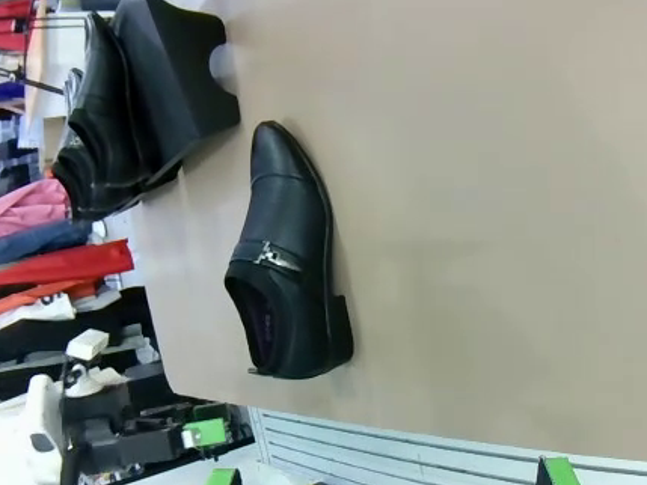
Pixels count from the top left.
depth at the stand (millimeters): 585
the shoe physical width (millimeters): 104
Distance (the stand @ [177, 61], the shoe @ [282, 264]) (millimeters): 313
